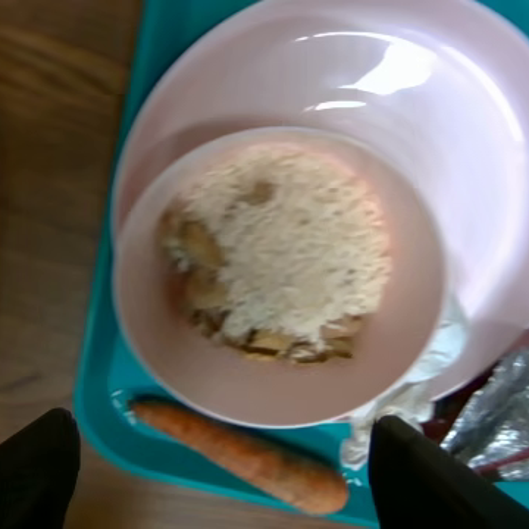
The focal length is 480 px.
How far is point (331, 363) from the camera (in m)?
0.209
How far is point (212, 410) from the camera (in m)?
0.195
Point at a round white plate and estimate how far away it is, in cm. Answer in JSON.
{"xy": [412, 74], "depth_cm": 18.4}
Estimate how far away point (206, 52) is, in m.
0.171
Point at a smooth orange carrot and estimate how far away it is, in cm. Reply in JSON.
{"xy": [288, 475], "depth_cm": 24.4}
